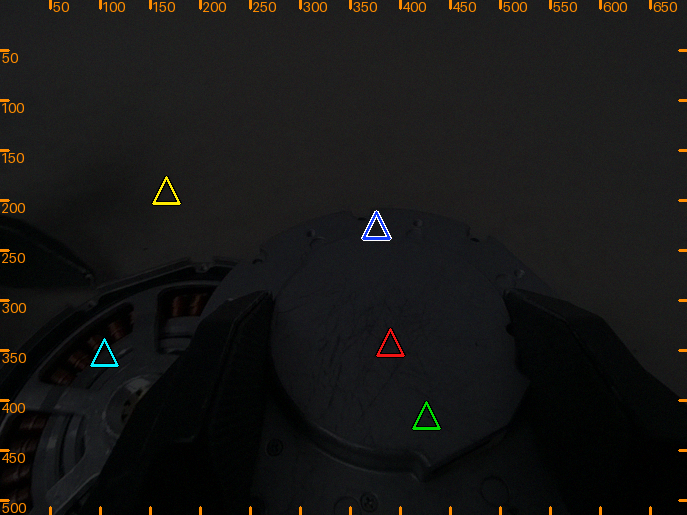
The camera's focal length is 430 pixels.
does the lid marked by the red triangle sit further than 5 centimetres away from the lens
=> Yes
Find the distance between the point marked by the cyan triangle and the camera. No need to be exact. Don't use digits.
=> Eleven centimetres
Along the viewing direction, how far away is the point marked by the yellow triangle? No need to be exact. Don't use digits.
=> Eighteen centimetres
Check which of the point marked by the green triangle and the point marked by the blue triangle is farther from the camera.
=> The point marked by the blue triangle
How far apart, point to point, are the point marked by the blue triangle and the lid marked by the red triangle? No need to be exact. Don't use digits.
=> Four centimetres
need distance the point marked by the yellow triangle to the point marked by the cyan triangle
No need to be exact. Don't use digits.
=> Nine centimetres
